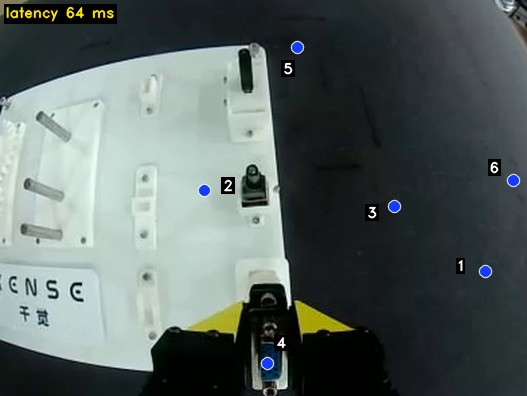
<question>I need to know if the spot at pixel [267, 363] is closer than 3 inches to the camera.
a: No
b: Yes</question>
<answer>a: No</answer>
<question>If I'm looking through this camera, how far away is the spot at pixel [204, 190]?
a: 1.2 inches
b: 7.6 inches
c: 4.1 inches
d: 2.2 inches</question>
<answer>b: 7.6 inches</answer>
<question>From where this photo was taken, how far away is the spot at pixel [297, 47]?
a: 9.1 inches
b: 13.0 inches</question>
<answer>a: 9.1 inches</answer>
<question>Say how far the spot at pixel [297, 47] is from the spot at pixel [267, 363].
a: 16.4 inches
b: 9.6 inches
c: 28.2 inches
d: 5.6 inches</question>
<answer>b: 9.6 inches</answer>
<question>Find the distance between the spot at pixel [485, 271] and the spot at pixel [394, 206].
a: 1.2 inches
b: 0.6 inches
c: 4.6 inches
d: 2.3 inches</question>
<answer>c: 4.6 inches</answer>
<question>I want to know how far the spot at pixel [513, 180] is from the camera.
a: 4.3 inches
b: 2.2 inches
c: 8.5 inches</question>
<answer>c: 8.5 inches</answer>
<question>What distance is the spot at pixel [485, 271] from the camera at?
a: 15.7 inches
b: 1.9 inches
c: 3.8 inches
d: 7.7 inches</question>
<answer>d: 7.7 inches</answer>
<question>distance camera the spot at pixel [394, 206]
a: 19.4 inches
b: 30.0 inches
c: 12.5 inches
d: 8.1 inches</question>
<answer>d: 8.1 inches</answer>
